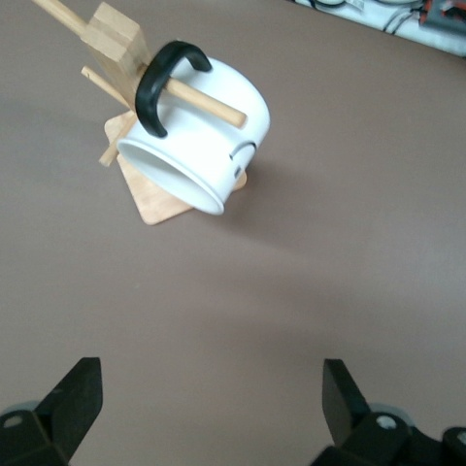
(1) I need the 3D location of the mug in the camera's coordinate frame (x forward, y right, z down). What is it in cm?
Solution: (25.7, -2.6, -5.4)
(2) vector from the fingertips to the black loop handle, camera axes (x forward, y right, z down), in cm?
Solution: (6.4, -2.6, -17.6)
